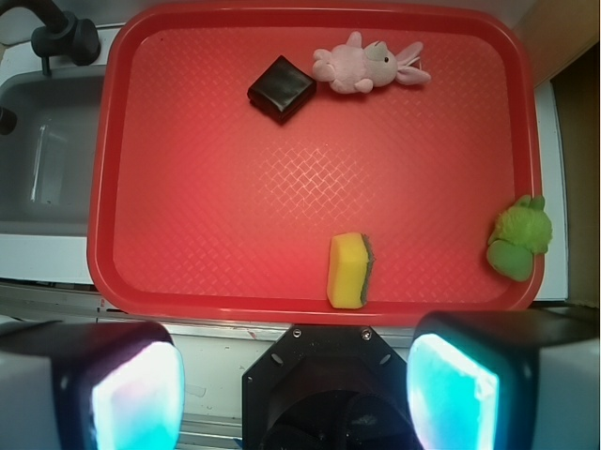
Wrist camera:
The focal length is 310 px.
Calculate the distance from the red tray at (234, 206) to the black box at (281, 88). -> Around 0.123 m
Tell me how far into the scene the black box at (281, 88) sits, measured from the camera. -> Around 0.296 m
What distance is point (243, 133) from the camera at? -> Around 0.310 m
Quick sanity check: the red tray at (234, 206) more than 0.1 m out from the camera? -> Yes
Range to point (279, 282)? -> Around 0.297 m
